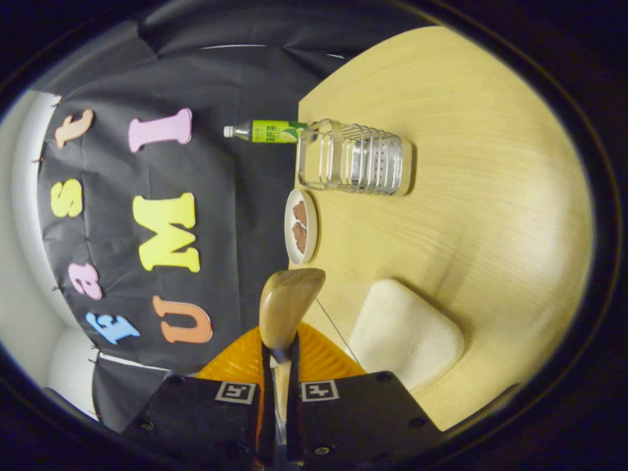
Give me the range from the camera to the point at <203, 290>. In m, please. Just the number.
0.755
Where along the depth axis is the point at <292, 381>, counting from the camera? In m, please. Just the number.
0.067
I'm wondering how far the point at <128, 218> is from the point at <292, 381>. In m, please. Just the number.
0.920
